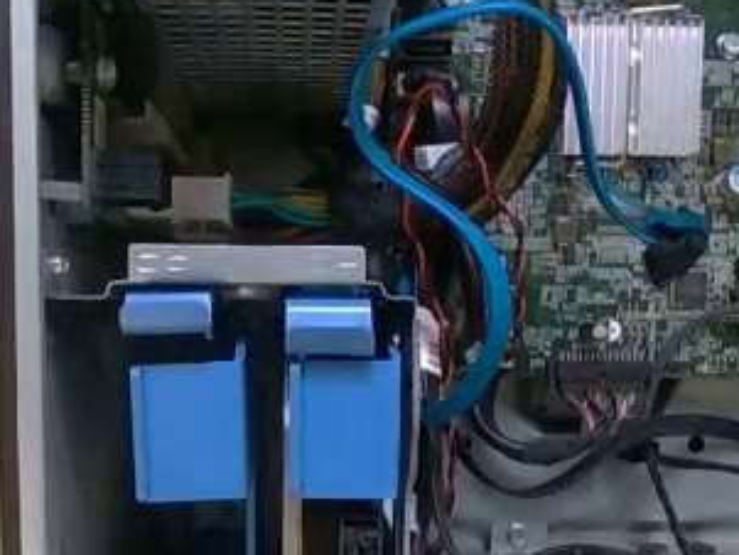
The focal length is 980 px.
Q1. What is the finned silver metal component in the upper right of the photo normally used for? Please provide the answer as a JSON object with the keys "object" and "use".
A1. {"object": "heat sink", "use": "drawing heat away from an electronic component and dissipating it into the air"}

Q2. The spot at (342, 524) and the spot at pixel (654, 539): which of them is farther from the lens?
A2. spot at pixel (654, 539)

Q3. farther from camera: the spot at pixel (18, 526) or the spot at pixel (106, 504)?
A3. spot at pixel (106, 504)

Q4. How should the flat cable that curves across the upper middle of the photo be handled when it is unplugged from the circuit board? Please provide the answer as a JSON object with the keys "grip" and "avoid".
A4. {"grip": "Hold the connector at the end of the cable and ease it out gently, releasing any latch first.", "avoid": "Do not pull on the cable itself or bend it sharply."}

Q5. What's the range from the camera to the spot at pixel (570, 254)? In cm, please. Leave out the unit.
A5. 32.3

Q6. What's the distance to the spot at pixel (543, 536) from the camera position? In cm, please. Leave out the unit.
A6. 32.8

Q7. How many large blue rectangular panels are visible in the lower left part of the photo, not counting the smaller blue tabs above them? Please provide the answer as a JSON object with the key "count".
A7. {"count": 2}

